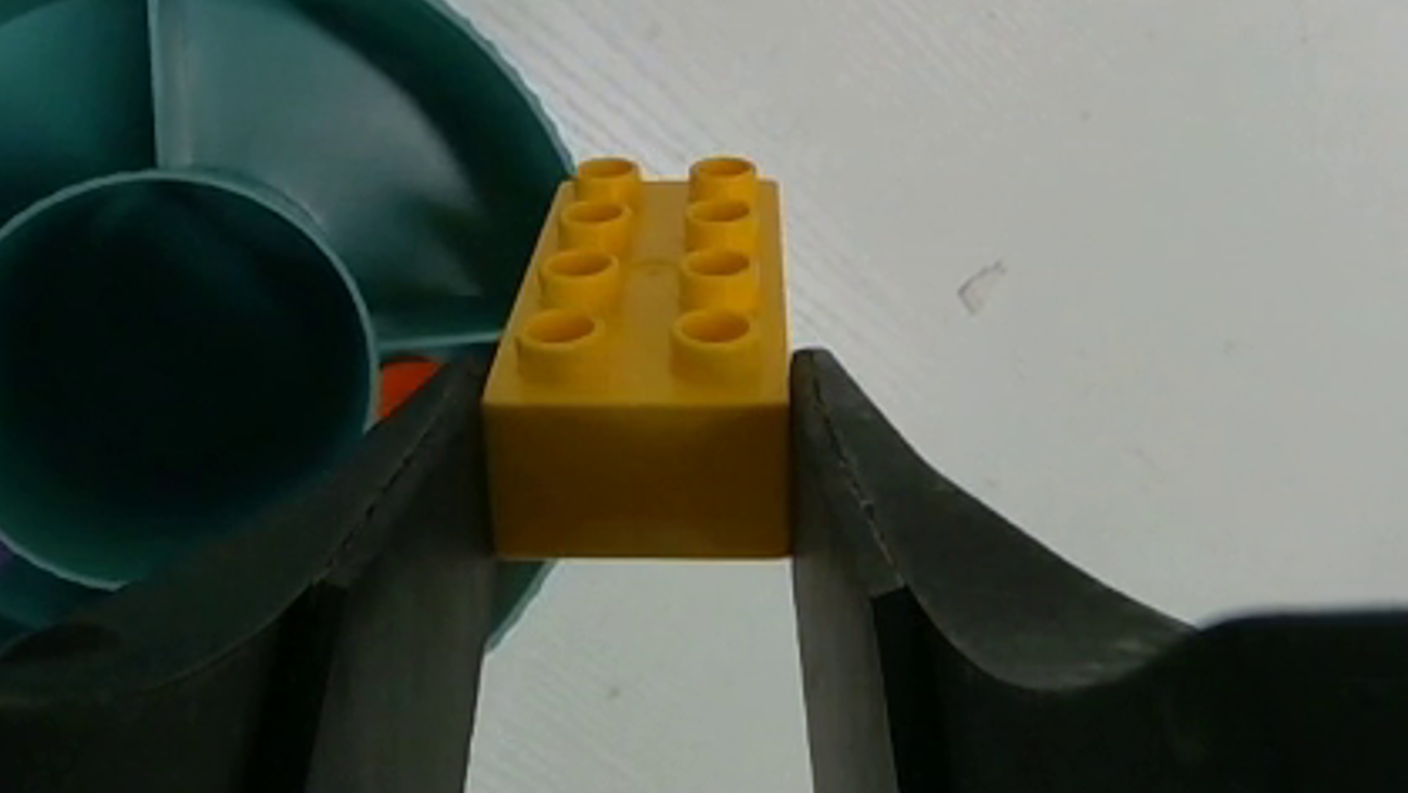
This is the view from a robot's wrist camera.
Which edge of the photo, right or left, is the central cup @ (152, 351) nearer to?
left
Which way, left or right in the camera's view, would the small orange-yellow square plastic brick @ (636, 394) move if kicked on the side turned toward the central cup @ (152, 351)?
right
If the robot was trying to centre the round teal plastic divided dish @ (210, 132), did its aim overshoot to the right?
yes
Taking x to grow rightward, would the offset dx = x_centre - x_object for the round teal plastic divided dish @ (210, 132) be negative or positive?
positive
